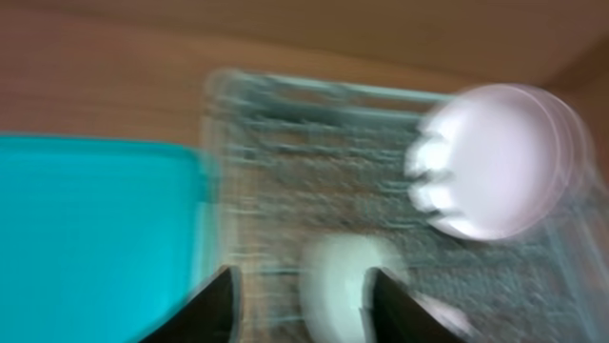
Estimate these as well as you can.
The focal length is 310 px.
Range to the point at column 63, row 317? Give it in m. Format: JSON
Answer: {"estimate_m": 0.326}
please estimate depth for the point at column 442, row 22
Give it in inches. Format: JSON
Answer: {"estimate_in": 19.5}
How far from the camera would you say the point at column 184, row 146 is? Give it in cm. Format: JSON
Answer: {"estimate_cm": 43.5}
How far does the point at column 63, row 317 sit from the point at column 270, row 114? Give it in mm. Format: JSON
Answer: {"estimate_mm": 334}
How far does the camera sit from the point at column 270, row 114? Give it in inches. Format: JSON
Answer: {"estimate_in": 17.1}
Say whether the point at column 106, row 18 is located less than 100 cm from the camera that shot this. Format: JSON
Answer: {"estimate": true}
